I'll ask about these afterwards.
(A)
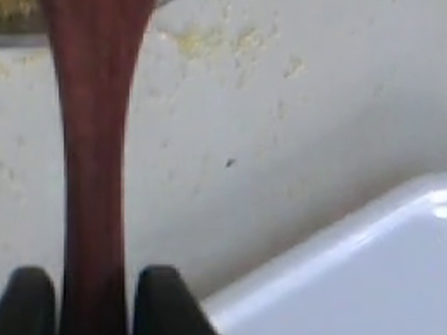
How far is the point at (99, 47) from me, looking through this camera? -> The point at (99, 47) sits about 4.2 inches away.
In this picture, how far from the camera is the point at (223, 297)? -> That's 11.4 inches.
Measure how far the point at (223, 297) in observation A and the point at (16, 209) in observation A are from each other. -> Somewhere around 3.0 inches.
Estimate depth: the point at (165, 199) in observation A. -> Its depth is about 10.9 inches.
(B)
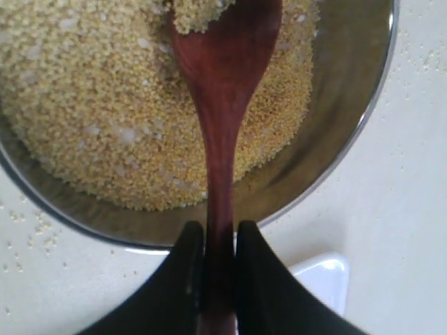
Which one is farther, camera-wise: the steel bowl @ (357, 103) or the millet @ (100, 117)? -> That would be the steel bowl.
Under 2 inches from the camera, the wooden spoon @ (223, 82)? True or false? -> false
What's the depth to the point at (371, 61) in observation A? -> It's 11.8 inches away.
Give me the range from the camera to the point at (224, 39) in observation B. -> Close to 4.3 inches.
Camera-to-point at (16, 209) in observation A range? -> I'd say 10.1 inches.
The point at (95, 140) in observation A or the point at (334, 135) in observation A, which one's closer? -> The point at (95, 140) in observation A is in front.
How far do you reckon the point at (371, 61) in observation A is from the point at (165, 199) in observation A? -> I'd say 3.4 inches.
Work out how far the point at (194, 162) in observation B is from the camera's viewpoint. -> The camera is 5.7 inches from the point at (194, 162) in observation B.
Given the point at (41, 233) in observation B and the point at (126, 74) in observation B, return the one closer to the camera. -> The point at (126, 74) in observation B is the nearer one.
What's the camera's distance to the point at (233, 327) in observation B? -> 4.1 inches or so.
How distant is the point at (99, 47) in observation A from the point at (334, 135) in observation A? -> The distance is about 7.9 inches.
